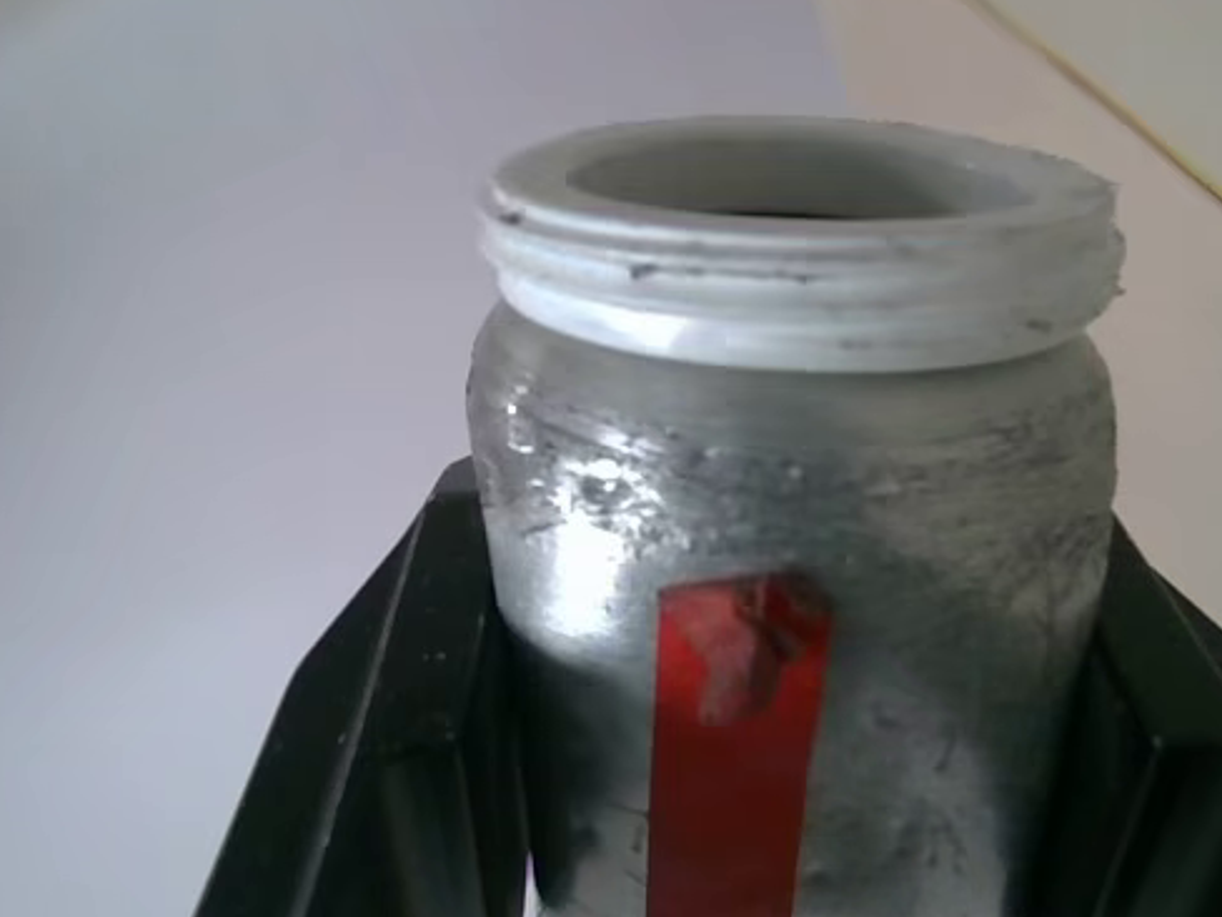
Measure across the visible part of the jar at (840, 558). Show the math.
Actual size: about 4.0 cm
Endpoints: (491, 545), (1104, 568)
Size in the image = sqrt((1104 - 491)^2 + (568 - 545)^2) = 613 px
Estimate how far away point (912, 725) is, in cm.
6.1
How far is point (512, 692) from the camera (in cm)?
6.9
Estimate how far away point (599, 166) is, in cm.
7.1
